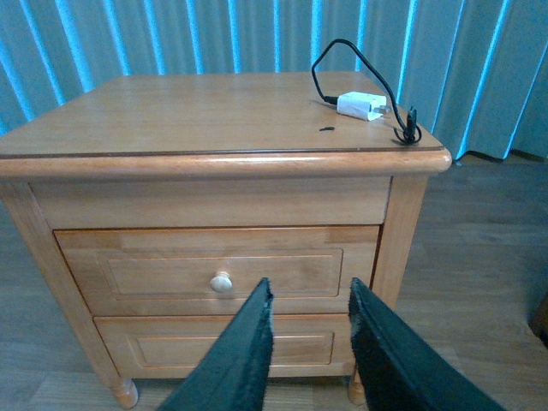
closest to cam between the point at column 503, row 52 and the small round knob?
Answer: the small round knob
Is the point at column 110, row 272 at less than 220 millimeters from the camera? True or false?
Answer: false
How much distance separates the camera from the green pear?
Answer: I can't answer that: there isn't a green pear in the photo.
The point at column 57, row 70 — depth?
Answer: 1241 millimeters
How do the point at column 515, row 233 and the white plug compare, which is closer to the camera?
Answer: the white plug
